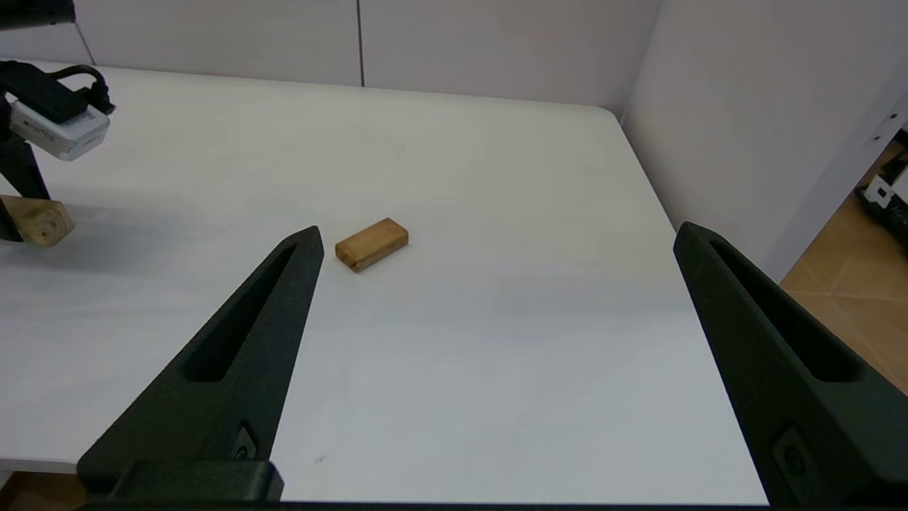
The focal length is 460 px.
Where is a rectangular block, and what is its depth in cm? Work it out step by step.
Pixel: (360, 250)
Endpoints: (342, 261), (401, 226)
Size in pixels = sqrt((401 - 342)^2 + (261 - 226)^2) = 69 px
Physical size: about 6.2 cm
Depth = focal length * physical size / size in pixels = 460 * 6.2 / 69 = 41.3 cm
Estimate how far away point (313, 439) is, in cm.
27.0
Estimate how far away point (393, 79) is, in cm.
66.8
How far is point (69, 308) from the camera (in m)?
0.332
